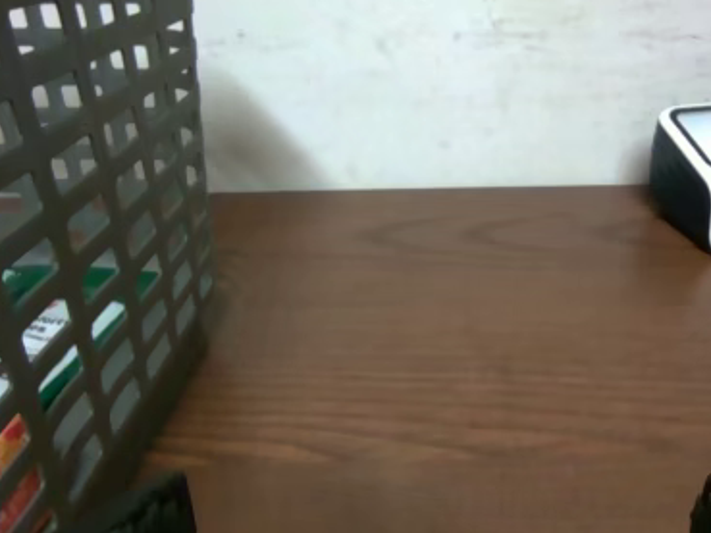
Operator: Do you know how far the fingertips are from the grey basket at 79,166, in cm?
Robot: Looks like 20 centimeters.
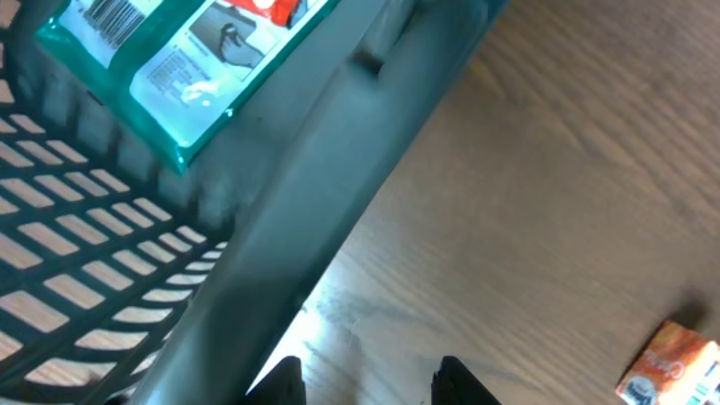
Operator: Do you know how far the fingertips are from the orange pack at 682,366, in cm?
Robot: Looks like 32 centimeters.
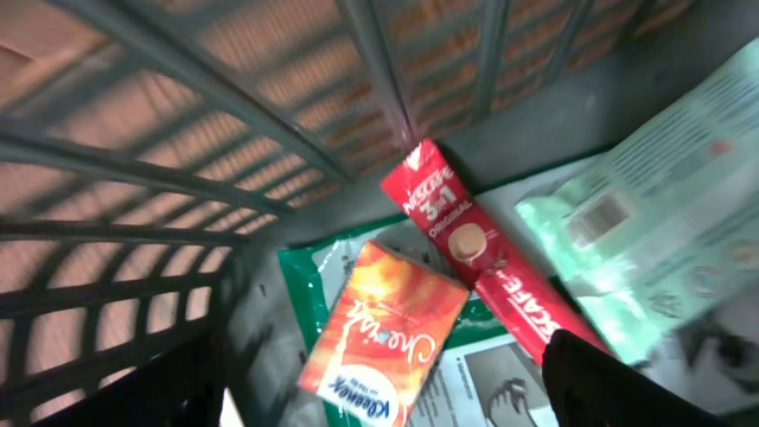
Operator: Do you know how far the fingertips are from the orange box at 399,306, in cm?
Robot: Looks like 7 centimeters.
